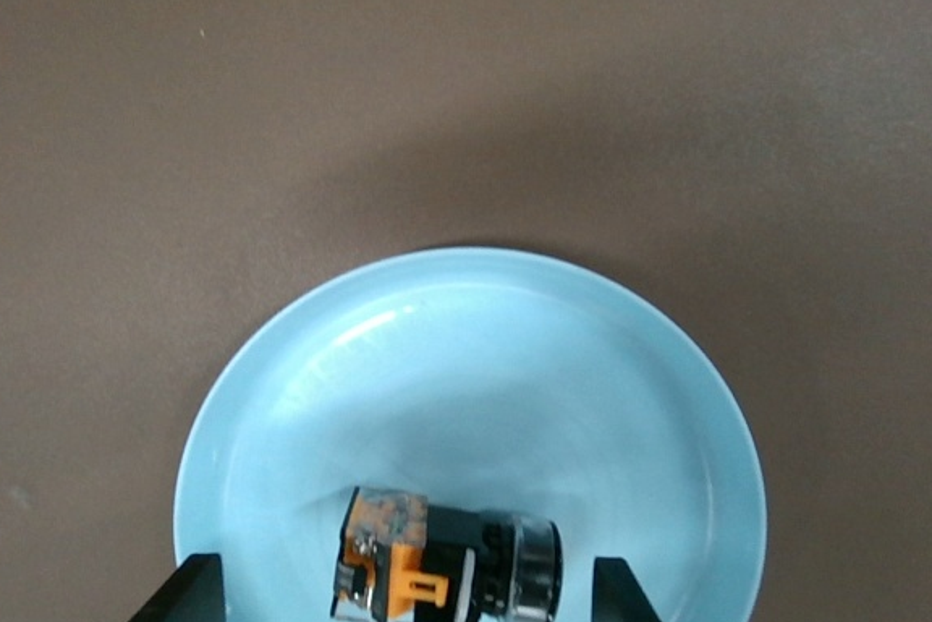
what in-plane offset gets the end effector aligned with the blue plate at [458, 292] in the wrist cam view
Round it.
1 cm right / 8 cm up.
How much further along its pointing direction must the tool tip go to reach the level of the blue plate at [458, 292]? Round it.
Roughly 3 cm.
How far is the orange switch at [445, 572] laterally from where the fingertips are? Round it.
1 cm right.
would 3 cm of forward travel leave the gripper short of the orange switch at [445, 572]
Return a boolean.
False
